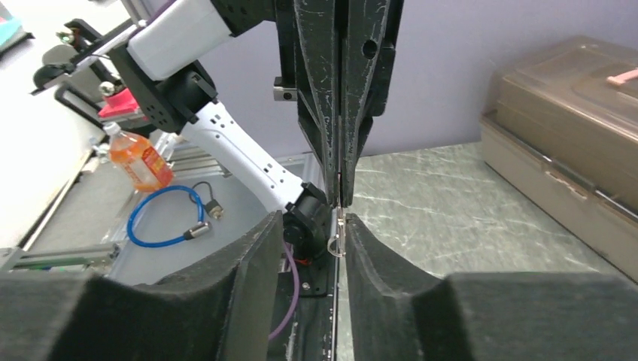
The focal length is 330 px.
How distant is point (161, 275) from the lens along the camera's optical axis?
667mm

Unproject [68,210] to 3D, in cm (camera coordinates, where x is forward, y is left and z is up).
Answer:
(231.6, 184.2, -22.4)

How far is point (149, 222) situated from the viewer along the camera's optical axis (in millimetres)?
791

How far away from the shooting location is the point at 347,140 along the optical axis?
6.70 inches

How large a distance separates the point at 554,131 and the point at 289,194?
1.382 ft

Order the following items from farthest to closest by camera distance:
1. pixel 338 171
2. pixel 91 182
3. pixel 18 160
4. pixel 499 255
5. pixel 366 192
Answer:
pixel 91 182, pixel 18 160, pixel 366 192, pixel 499 255, pixel 338 171

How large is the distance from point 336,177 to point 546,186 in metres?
0.508

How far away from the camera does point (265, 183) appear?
0.501m

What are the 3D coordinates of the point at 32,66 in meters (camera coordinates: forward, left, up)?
(2.329, 2.106, 0.810)

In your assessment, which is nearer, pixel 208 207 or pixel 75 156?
pixel 208 207

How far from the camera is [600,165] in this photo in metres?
0.451

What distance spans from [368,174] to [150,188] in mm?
572

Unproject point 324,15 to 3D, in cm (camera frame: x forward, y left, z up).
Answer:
(16.3, 0.0, 8.2)

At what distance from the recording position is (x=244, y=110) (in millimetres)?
766

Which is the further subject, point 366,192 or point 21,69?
point 21,69

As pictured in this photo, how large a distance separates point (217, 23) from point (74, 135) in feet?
10.129

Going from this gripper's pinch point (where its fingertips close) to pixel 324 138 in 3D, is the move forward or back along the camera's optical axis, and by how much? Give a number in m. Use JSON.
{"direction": "forward", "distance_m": 0.023}

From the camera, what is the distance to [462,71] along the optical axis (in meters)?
0.672

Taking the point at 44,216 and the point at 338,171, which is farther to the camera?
the point at 44,216

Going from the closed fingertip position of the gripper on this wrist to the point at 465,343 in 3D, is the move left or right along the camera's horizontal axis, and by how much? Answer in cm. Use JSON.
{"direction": "right", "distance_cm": 1.9}

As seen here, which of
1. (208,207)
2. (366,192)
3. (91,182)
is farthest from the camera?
(91,182)

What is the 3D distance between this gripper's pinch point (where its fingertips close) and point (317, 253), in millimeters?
463

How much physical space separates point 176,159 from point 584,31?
103.2 cm

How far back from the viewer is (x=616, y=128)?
0.409m

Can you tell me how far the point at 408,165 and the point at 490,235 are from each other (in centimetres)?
23.7

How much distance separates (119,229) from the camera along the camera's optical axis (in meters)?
0.801

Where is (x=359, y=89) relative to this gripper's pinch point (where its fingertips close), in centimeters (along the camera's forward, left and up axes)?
(2.1, -2.4, 6.5)
